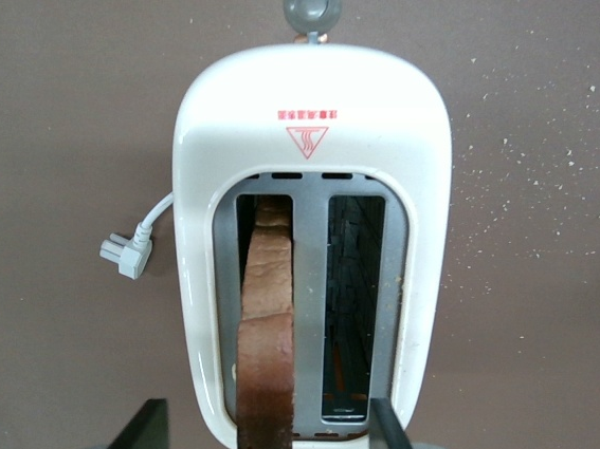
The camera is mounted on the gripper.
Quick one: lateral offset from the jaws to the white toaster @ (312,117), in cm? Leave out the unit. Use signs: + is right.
+2

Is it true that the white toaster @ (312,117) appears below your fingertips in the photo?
no

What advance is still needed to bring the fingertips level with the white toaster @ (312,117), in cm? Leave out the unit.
1

